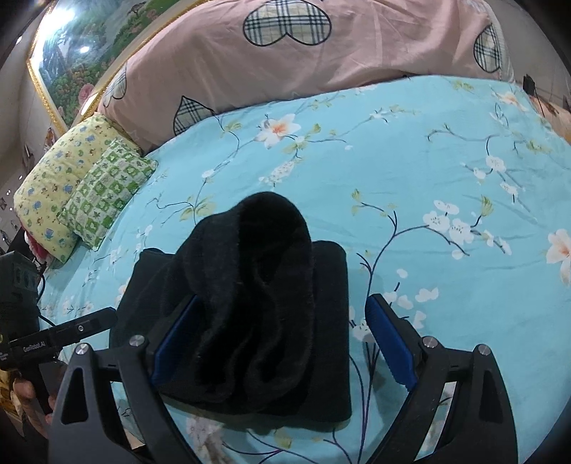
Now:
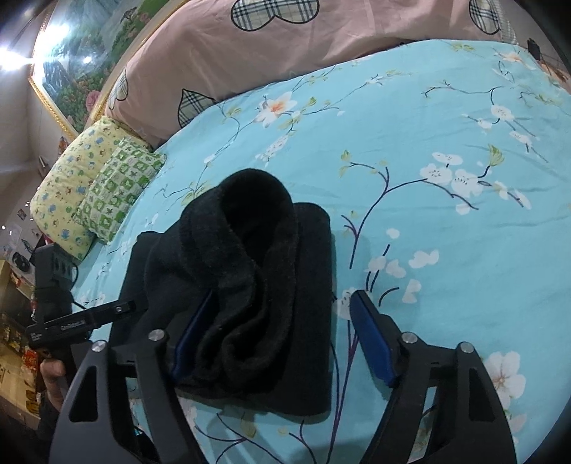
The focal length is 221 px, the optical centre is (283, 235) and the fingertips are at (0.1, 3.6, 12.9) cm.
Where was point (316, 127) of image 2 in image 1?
[324, 159]
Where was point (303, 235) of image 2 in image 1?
[322, 264]
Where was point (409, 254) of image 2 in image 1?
[415, 291]
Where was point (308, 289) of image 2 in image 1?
[328, 314]
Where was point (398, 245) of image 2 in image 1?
[406, 283]
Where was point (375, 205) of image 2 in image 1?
[386, 247]
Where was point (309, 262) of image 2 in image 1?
[328, 291]
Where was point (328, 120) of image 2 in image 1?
[335, 153]
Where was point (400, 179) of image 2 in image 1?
[406, 224]
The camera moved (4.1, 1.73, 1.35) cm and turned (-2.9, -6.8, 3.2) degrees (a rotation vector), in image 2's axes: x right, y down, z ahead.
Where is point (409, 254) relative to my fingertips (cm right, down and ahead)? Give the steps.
Match in image 1: (415, 291)
Lens distortion: too large to triangulate
Estimated depth ≈ 11.2 cm
Right of the camera ≈ 7.2 cm
Down from the camera ≈ 1.1 cm
Offset = (right, down, depth) − fingertips = (7.2, 1.1, 11.2) − (0.1, 3.6, 12.9) = (7.1, -2.5, -1.7) cm
Is that point where the fingertips would close? no
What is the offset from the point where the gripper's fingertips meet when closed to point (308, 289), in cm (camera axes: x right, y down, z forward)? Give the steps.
Match in image 1: (328, 314)
Lens distortion: too large to triangulate
Estimated depth ≈ 11.5 cm
Right of the camera = (x − centre x) × depth ÷ focal length = (308 − 283) × 11.5 ÷ 221 = 1.3 cm
Down from the camera = (y − centre y) × depth ÷ focal length = (289 − 235) × 11.5 ÷ 221 = 2.8 cm
Offset = (right, down, depth) − fingertips = (1.3, 2.8, 11.5) − (0.1, 3.6, 12.9) = (1.2, -0.8, -1.4) cm
Is that point where the fingertips would close? maybe
